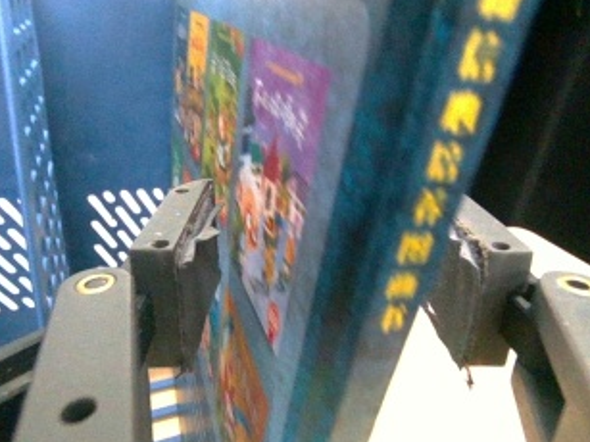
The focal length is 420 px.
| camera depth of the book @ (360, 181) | 5.8 centimetres |
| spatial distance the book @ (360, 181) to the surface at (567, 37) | 157.1 centimetres |
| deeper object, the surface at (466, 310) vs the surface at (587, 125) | the surface at (587, 125) |
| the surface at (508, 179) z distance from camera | 150.2 centimetres |
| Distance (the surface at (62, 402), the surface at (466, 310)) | 7.2 centimetres |
